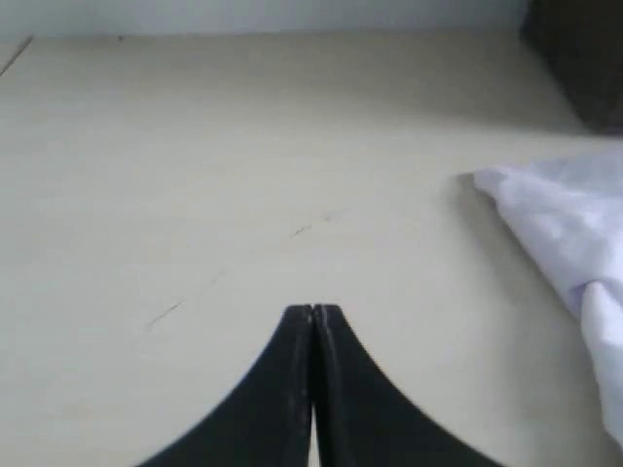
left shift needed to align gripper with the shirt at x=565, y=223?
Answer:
No.
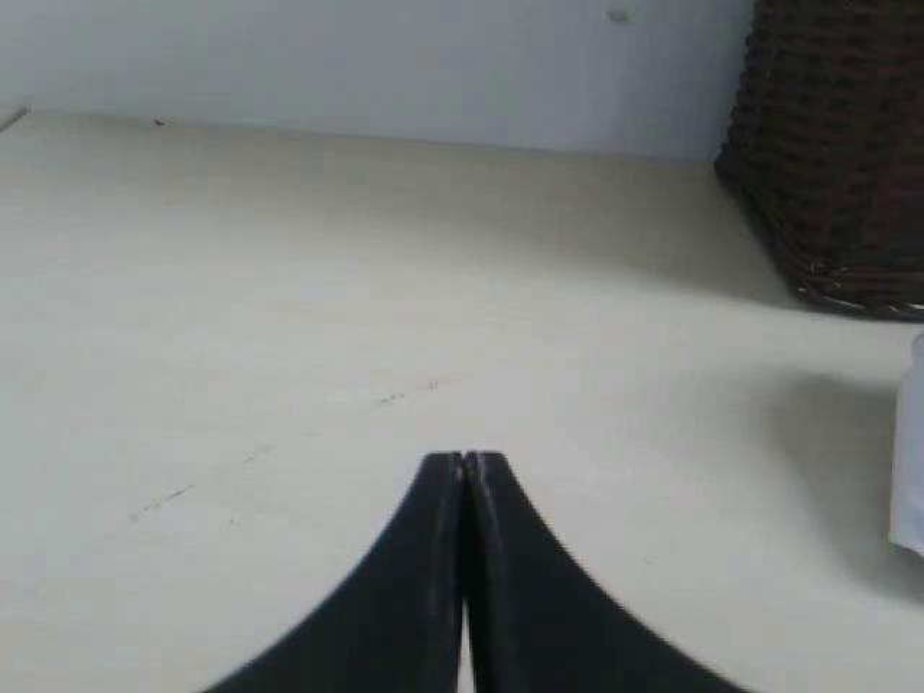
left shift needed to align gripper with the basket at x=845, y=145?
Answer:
No.
